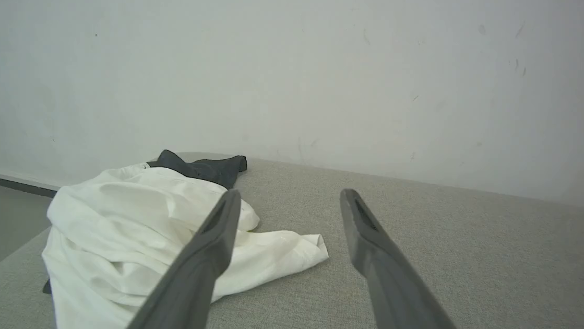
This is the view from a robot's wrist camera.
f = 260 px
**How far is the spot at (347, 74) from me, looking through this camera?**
Approximately 520 mm

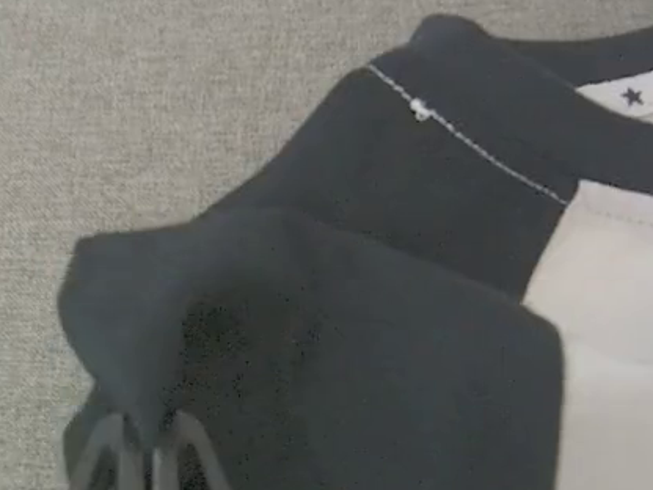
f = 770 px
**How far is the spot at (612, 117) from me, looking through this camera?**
Approximately 199 mm

